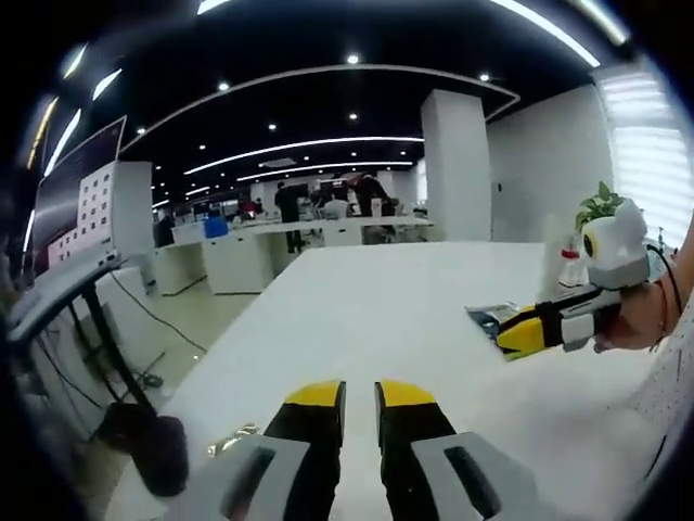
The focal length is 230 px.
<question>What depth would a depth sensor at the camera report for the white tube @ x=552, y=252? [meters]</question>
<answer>roughly 0.27 metres</answer>
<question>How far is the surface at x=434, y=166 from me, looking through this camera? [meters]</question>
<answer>roughly 2.59 metres</answer>
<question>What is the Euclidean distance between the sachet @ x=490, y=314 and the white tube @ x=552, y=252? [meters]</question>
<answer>roughly 0.16 metres</answer>
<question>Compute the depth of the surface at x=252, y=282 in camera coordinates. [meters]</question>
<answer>roughly 2.46 metres</answer>
